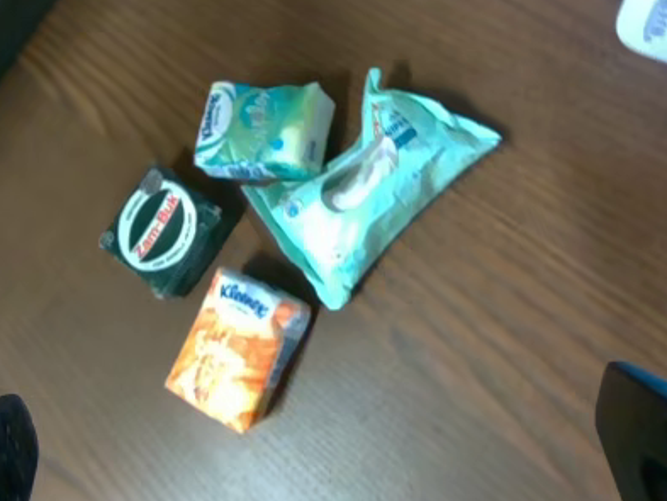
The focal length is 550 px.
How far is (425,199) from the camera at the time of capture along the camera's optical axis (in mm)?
290

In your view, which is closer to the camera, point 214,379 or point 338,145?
point 214,379

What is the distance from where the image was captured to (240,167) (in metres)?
0.308

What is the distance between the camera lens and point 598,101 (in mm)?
287

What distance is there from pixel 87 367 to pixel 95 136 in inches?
6.30

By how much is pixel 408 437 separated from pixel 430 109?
16.8 centimetres

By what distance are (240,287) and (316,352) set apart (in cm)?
5.6

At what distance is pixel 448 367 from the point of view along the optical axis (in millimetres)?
286

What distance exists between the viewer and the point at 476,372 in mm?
282

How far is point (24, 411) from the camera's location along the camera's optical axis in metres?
0.092

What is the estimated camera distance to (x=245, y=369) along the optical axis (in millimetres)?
285

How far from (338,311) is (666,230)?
16.5 cm

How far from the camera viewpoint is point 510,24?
0.307m

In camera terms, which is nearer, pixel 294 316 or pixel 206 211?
pixel 294 316

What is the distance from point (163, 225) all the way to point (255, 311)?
0.084 metres

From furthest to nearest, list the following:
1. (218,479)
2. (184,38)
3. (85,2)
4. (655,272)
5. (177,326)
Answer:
(85,2)
(184,38)
(177,326)
(218,479)
(655,272)

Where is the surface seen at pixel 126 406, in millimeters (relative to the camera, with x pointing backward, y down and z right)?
(-336, 96, -128)

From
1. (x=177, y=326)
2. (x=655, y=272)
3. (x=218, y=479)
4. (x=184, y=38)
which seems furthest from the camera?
(x=184, y=38)

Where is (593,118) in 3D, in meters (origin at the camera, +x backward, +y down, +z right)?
(-0.286, -0.068, 0.132)

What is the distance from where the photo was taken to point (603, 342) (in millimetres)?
268

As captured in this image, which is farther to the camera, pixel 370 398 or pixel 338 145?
pixel 338 145

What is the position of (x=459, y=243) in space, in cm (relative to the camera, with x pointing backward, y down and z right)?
(-29.5, -0.4, 6.6)

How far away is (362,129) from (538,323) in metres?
0.133
